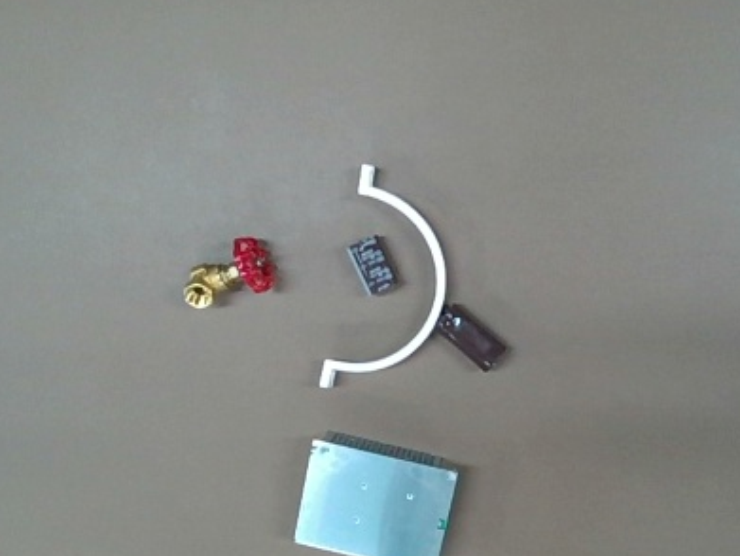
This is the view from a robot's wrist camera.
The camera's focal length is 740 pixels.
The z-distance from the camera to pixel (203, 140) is 0.678m.
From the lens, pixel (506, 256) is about 0.645m away.
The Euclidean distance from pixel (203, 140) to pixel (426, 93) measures 0.203m.
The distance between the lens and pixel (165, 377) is 0.693m.
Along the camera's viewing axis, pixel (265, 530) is 0.687m out.
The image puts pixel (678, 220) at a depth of 0.624m.
